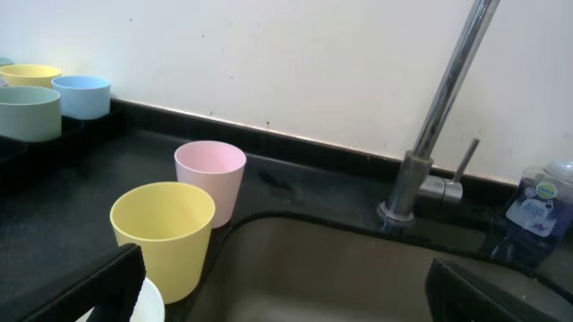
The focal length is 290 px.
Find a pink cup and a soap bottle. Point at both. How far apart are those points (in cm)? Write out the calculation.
Pink cup: pixel (210, 177), depth ≈ 29.4 cm
Soap bottle: pixel (539, 207), depth ≈ 42.8 cm
Difference in the image plane ≈ 45.2 cm
Depth difference = 42.8 - 29.4 = 13.4 cm
Straight-line distance = sqrt(difference in the image plane^2 + depth difference^2) = sqrt(45.2^2 + 13.4^2) = 47.1 cm
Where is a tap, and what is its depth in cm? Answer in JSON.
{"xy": [440, 125], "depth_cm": 35.3}
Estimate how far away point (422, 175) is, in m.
0.38
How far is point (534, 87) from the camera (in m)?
0.45
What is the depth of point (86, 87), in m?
0.47
